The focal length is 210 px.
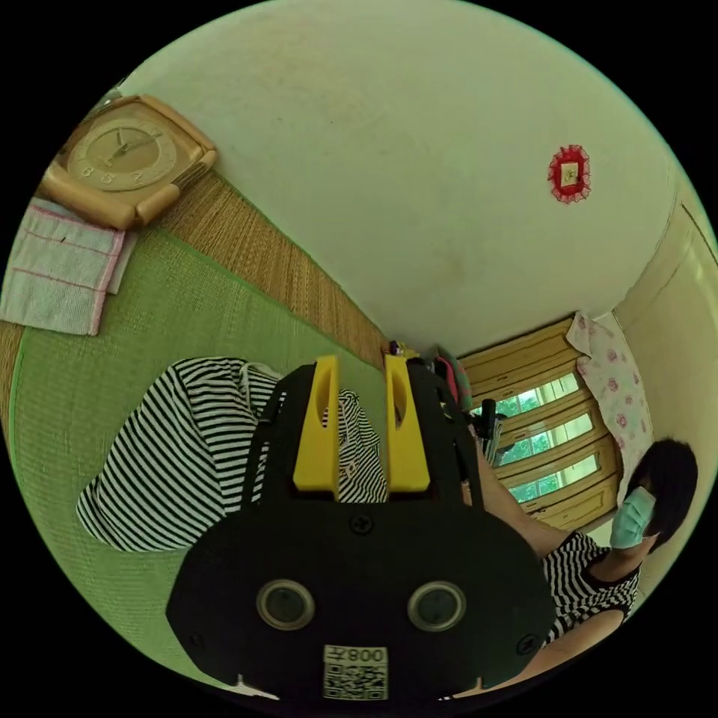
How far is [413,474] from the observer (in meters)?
0.064

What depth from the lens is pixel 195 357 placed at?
29.8 cm

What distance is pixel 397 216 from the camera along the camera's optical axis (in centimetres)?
65.8

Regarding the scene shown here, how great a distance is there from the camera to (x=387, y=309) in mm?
1194

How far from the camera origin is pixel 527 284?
3.447ft

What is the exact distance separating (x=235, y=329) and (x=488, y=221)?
38.77 inches

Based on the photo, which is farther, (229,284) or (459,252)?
(459,252)

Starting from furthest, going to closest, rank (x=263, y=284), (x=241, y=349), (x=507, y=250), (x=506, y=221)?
1. (x=507, y=250)
2. (x=506, y=221)
3. (x=263, y=284)
4. (x=241, y=349)

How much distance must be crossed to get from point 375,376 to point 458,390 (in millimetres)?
874

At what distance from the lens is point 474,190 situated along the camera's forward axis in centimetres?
53.5

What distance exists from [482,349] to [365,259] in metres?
1.686

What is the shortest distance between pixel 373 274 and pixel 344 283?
146 millimetres

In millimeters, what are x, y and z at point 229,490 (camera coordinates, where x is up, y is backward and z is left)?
(-183, -236, 189)

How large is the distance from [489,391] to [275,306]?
200.7 cm

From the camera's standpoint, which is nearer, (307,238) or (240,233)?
(240,233)

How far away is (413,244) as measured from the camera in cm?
78.5

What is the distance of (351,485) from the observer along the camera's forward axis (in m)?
0.562

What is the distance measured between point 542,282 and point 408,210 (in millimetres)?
1112

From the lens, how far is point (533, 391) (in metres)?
1.594

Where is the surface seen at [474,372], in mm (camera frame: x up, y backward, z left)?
(-90, -1945, -1150)

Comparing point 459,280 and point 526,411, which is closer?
point 459,280

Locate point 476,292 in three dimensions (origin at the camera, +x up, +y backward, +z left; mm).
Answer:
(426, -1110, -697)

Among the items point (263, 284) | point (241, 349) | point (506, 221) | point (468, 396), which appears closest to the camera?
point (241, 349)
